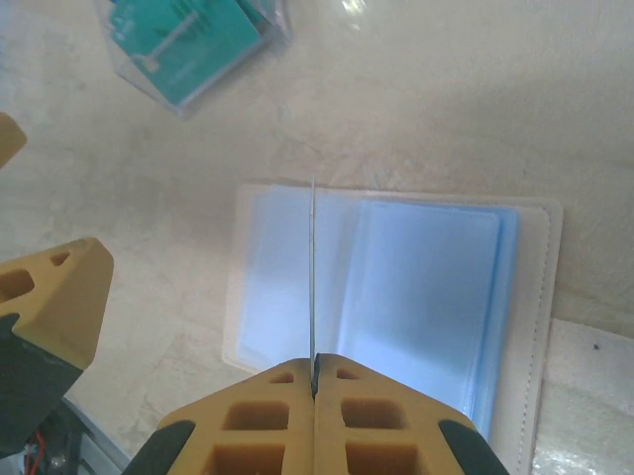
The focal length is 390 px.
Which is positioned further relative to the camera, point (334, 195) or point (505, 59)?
point (334, 195)

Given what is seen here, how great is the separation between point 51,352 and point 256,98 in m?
0.170

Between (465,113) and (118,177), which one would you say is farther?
(118,177)

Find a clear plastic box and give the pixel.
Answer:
(188, 45)

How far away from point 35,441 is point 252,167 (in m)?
0.379

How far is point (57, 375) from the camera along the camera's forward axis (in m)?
0.121

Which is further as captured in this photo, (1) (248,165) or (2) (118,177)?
(2) (118,177)

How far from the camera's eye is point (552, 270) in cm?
13.6

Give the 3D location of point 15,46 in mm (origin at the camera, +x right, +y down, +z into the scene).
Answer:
(-397, -251, 514)

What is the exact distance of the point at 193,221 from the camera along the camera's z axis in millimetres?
263

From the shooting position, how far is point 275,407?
0.236 ft

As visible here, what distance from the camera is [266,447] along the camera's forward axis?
0.059 meters

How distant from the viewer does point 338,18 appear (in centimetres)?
19.7

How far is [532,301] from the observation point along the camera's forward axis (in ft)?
0.456

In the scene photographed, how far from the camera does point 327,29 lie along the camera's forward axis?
7.90 inches

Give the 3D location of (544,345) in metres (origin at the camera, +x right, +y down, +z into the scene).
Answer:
(0.080, 0.039, 0.135)

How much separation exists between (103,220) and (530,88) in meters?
0.335

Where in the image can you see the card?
[312,278]

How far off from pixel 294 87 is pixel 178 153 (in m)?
0.109
